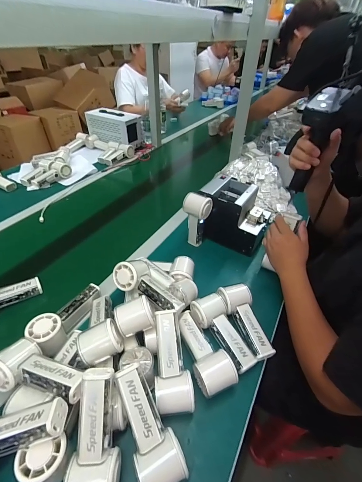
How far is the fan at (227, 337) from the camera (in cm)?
45.1
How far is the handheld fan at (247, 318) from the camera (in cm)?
46.9
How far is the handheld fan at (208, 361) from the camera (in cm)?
43.0
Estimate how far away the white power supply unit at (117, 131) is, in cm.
119.7
